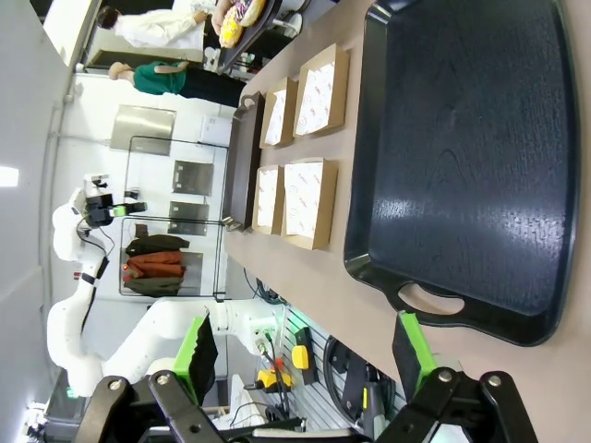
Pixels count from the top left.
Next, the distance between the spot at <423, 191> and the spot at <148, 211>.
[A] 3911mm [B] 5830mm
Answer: [A]
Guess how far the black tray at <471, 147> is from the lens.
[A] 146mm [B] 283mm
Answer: [B]
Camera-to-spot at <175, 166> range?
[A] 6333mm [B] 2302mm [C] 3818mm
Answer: [C]
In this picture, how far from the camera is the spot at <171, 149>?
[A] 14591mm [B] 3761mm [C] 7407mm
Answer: [B]
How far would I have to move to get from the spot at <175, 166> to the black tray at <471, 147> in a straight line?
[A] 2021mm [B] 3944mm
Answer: [B]
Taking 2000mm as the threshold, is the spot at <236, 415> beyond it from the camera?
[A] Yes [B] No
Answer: [B]
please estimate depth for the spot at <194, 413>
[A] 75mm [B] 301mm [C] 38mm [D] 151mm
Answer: [A]
